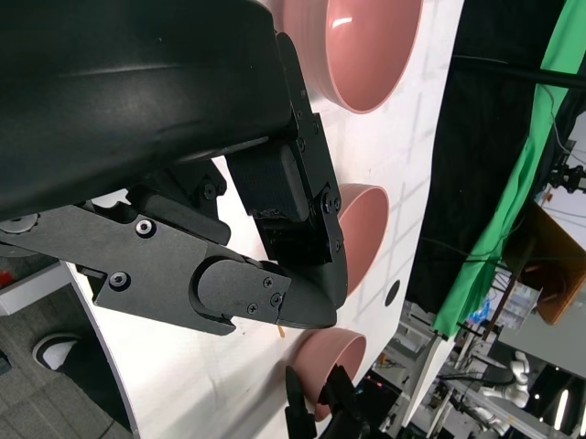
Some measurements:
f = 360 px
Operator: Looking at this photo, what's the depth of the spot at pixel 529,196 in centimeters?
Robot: 109.8 centimetres
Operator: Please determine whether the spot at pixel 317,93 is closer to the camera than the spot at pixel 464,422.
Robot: Yep
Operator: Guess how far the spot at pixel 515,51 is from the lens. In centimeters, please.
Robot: 64.7 centimetres
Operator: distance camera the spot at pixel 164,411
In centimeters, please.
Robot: 29.0 centimetres
